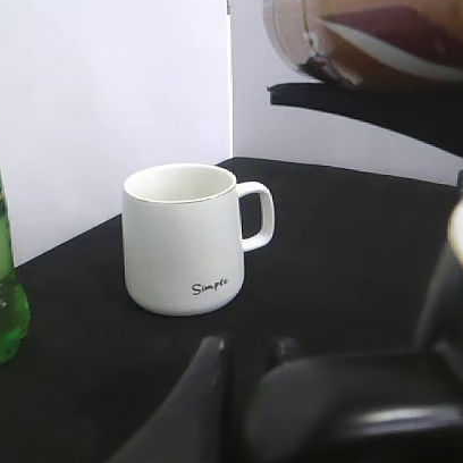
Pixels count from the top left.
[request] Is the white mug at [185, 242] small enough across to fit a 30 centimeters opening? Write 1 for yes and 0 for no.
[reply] 1
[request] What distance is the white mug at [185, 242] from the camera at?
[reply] About 38.5 centimeters
